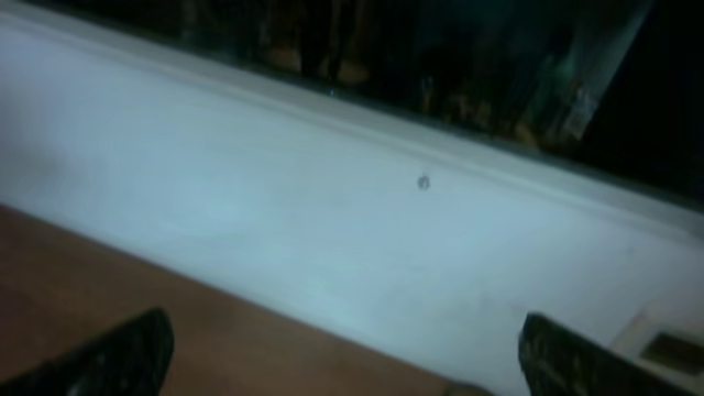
the spot at pixel <243, 362> range from camera:
53.3 centimeters
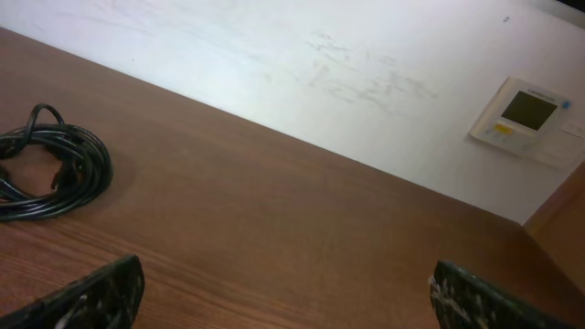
the spot at pixel <411, 112> range from camera:
58.7 centimeters
